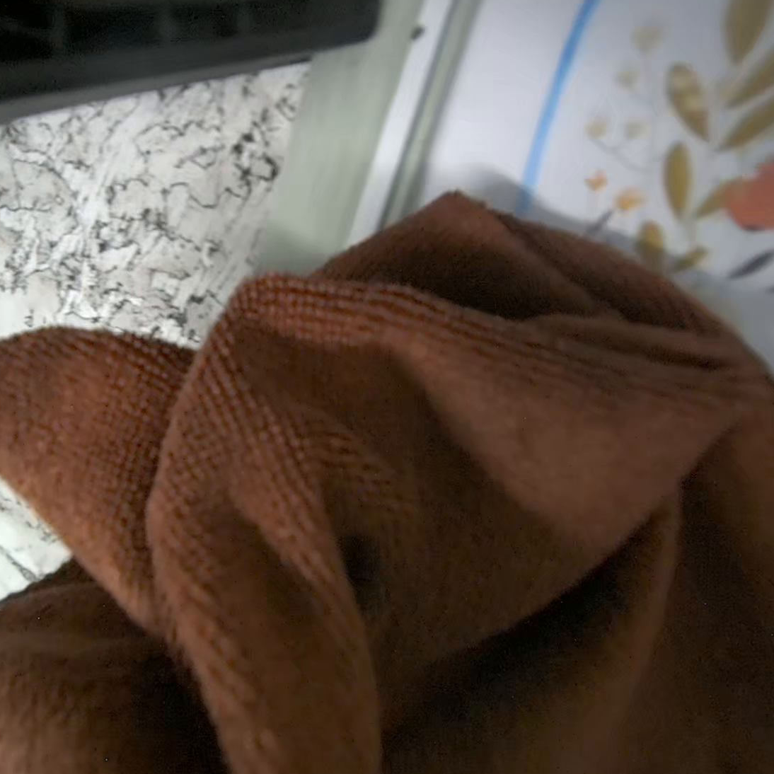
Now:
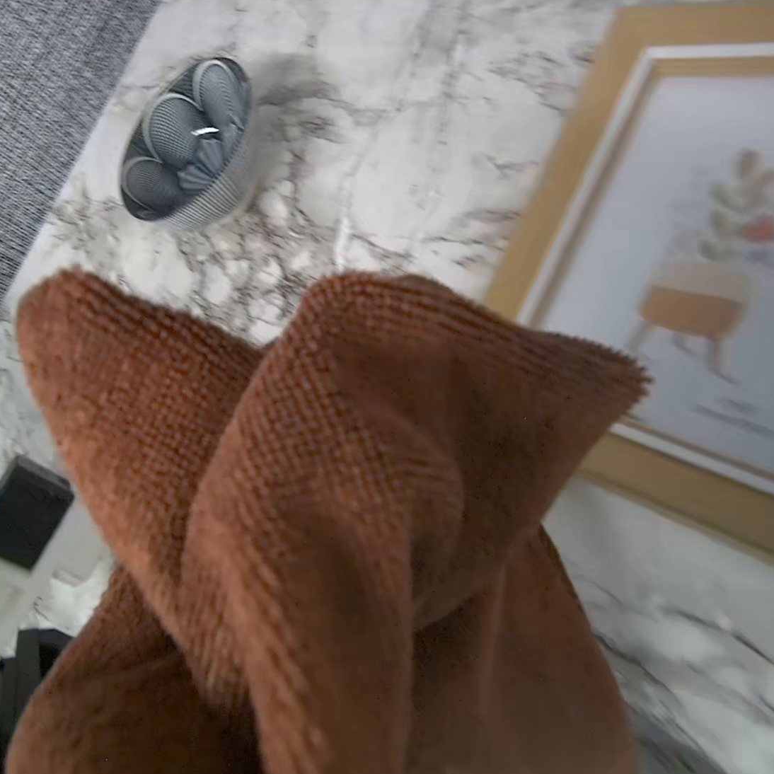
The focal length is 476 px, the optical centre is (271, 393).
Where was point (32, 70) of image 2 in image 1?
out of view
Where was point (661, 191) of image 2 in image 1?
out of view
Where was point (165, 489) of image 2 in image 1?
moved
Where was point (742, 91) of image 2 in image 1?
out of view
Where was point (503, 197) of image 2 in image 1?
out of view
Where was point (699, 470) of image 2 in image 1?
out of view
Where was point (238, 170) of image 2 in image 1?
out of view
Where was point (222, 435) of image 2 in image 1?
moved
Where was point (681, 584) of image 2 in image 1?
out of view
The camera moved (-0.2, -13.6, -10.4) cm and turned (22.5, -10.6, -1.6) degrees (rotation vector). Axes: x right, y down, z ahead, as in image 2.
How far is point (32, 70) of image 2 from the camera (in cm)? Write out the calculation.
Match in image 1: out of view, so can't triangulate
Estimated depth ≈ 50.5 cm
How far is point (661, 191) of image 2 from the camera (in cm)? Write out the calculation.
Match in image 1: out of view, so can't triangulate
Estimated depth ≈ 20.9 cm
